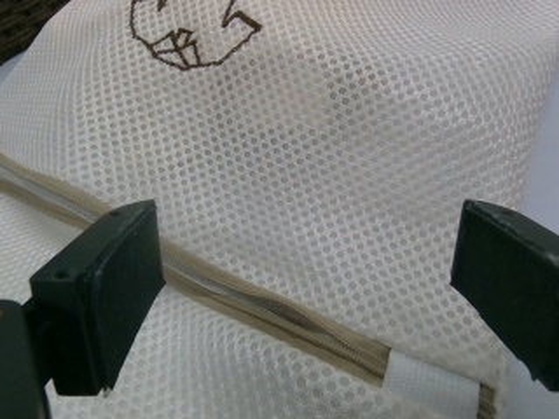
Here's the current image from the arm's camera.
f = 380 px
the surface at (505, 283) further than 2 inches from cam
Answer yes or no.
yes
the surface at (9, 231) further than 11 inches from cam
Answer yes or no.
no
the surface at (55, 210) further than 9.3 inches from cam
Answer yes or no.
no
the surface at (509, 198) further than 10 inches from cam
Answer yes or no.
no
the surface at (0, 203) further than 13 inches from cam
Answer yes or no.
no
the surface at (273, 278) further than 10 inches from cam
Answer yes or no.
no
